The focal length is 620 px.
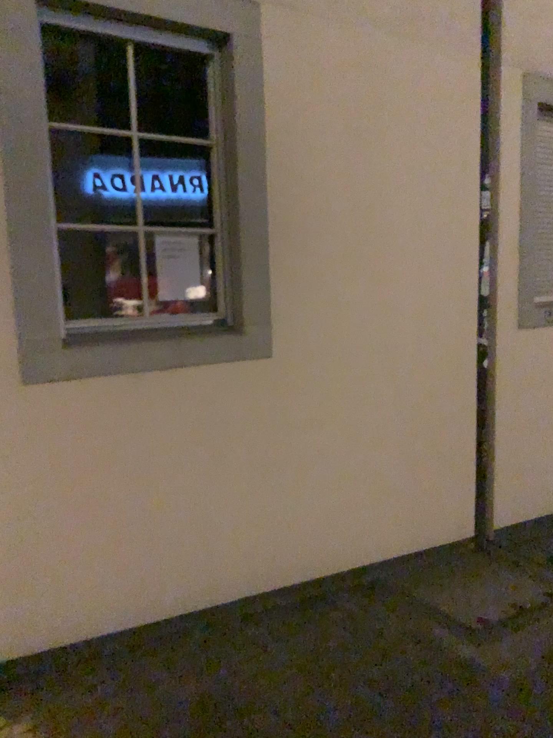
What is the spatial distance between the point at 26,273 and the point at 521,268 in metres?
2.92

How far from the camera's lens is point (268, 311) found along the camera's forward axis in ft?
9.36

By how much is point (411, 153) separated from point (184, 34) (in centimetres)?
133

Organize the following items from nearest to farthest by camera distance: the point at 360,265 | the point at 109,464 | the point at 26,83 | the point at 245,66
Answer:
1. the point at 26,83
2. the point at 109,464
3. the point at 245,66
4. the point at 360,265

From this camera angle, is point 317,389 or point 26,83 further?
point 317,389

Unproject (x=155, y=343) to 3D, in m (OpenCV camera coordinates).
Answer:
(-0.50, -0.07, 2.56)

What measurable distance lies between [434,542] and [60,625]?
2200 mm

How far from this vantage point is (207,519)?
9.07 feet

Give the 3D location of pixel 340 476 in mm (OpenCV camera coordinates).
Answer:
(333, 592, 3182)

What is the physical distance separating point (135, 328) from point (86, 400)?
1.20 feet

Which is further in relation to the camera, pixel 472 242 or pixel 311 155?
pixel 472 242

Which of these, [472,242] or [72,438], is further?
[472,242]

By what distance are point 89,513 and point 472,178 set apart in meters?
2.77

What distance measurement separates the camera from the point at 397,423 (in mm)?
3396

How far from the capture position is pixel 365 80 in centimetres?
305

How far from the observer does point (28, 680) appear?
2.30 m

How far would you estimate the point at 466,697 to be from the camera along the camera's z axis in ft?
7.65

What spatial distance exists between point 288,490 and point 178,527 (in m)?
0.59

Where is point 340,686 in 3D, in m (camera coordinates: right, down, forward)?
(0.25, 1.24, 2.36)

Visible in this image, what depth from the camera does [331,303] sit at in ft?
10.0

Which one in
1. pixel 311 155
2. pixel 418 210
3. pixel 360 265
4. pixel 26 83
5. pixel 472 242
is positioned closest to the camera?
pixel 26 83

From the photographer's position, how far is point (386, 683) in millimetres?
2393

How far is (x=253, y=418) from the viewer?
9.38ft
